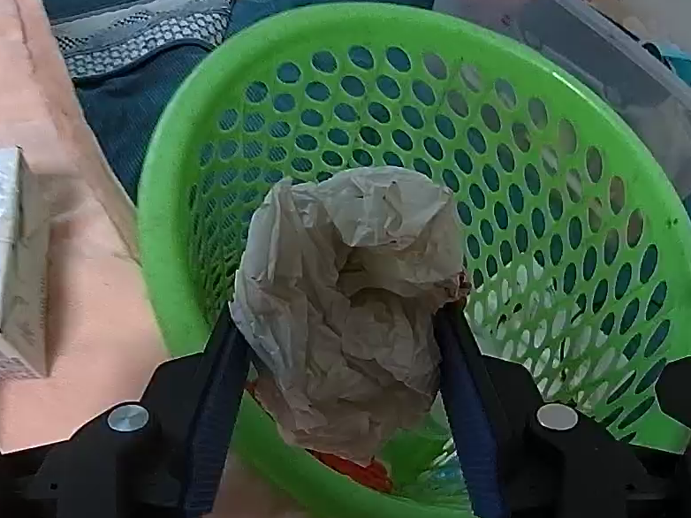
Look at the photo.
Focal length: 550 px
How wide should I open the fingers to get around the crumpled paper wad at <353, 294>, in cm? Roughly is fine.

About 4 cm across.

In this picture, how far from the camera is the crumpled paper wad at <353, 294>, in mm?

Close to 103 mm.

